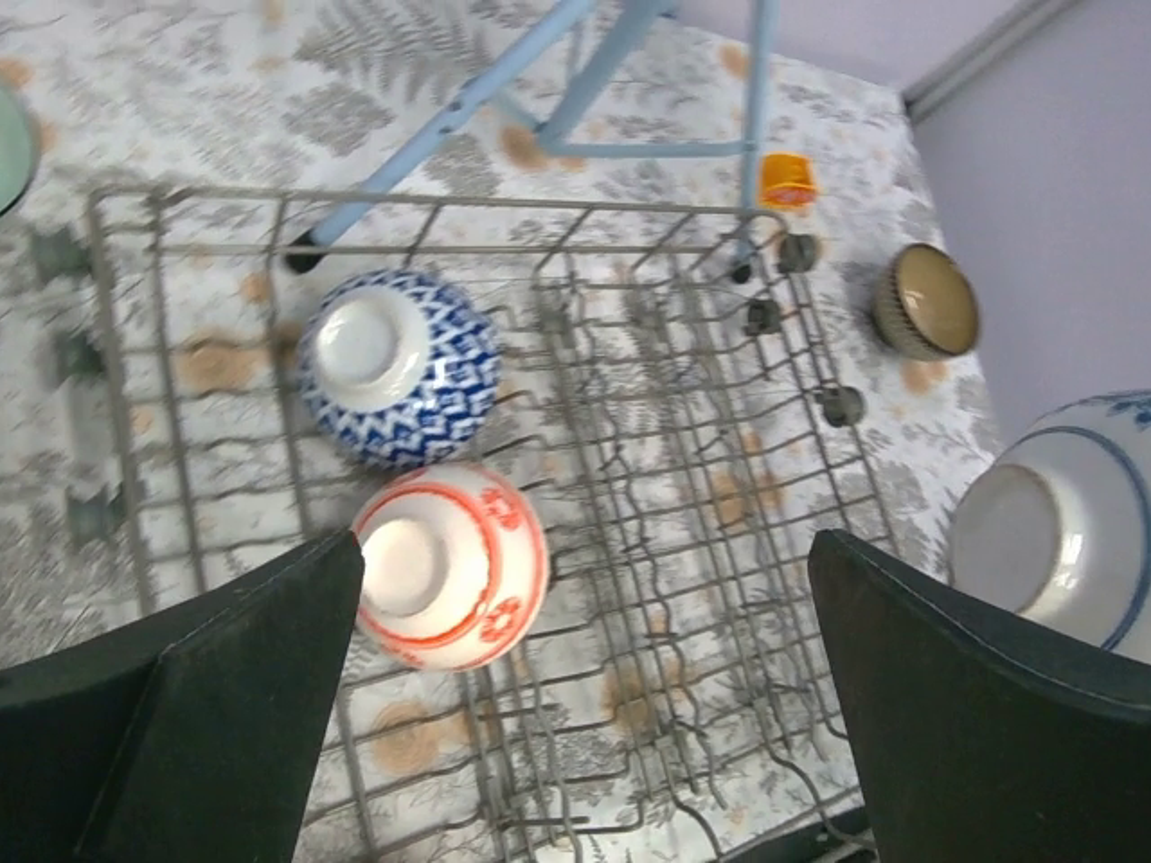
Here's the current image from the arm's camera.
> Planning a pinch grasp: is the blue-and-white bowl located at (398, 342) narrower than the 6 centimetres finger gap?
No.
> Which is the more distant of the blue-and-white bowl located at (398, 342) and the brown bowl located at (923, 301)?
The brown bowl.
